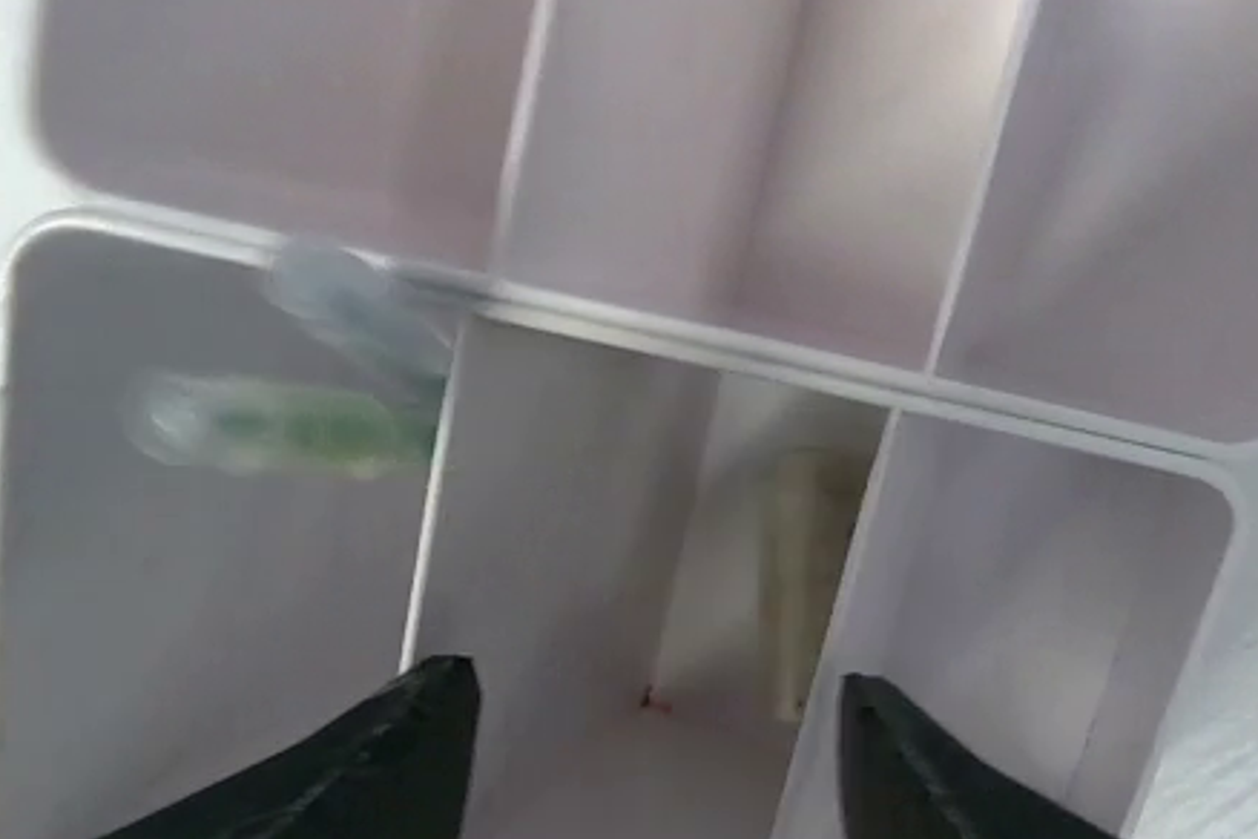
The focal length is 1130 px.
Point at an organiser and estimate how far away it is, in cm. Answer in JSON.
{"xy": [903, 84], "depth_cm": 21.9}
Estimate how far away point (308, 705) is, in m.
0.19
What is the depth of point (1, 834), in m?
0.14
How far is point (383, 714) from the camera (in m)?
0.12
